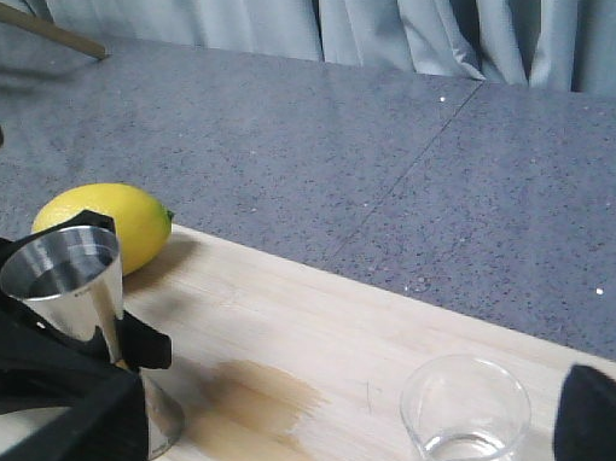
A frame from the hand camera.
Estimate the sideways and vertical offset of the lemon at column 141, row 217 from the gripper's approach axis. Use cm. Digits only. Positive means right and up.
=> (-13.8, -4.4)
